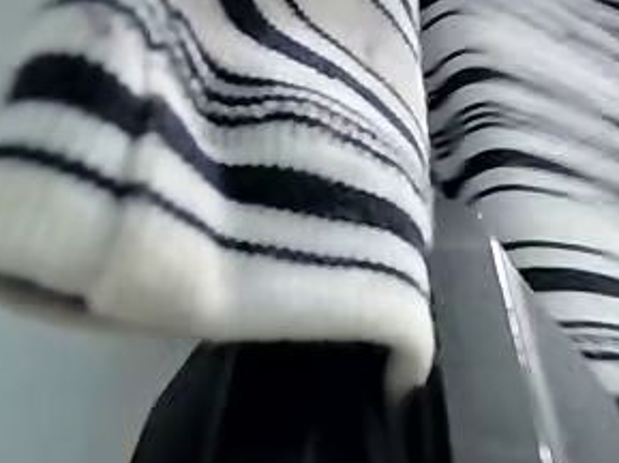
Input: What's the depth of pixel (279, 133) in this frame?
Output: 6.3 centimeters or so.
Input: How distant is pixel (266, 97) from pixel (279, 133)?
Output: Just about 0.5 centimeters.
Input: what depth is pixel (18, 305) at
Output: It's about 7.1 centimeters away.
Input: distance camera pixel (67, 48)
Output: Roughly 6.9 centimeters from the viewpoint.
